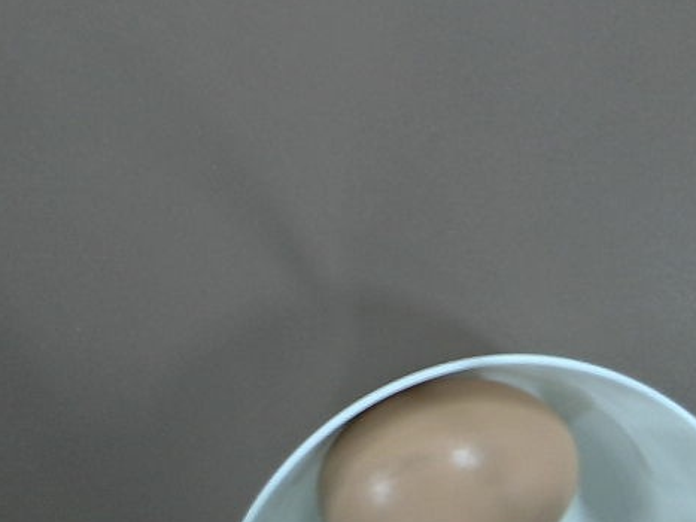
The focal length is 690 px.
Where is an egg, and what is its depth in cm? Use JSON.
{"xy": [458, 466], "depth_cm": 15.2}
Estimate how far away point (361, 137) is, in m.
0.18
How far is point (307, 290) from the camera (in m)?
0.18
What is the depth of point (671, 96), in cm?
19.3
